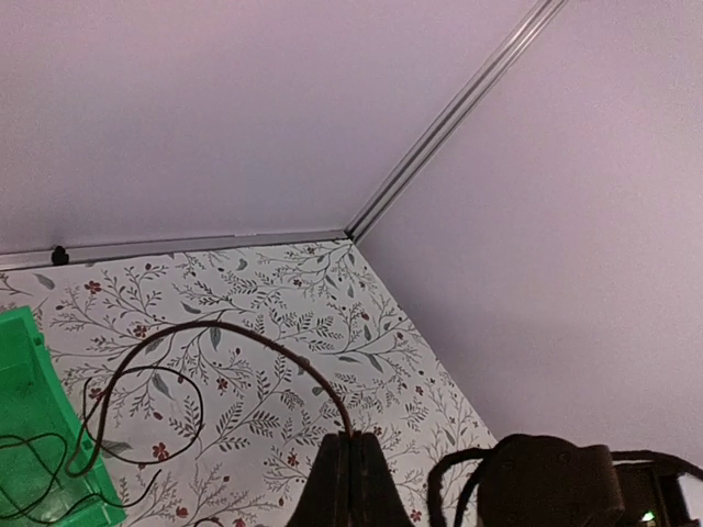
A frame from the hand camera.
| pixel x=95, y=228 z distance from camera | 38.4cm |
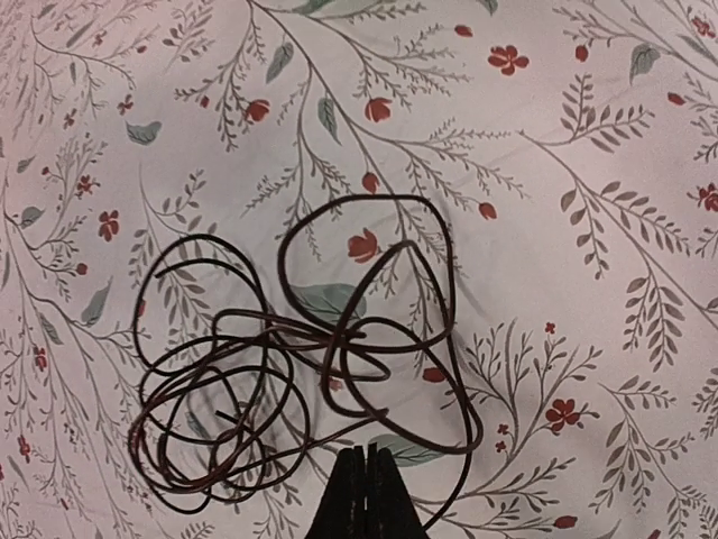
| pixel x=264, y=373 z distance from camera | 13.9cm |
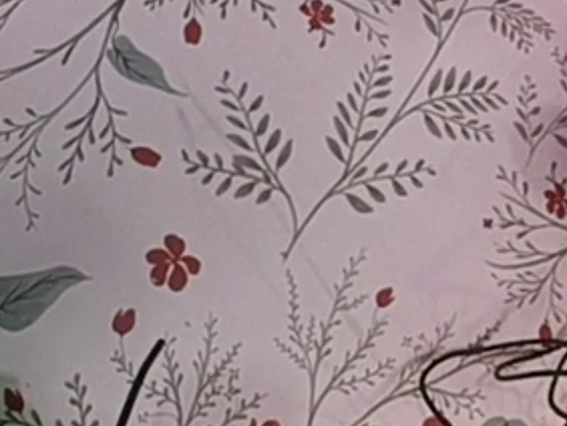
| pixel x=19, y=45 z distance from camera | 22.3cm |
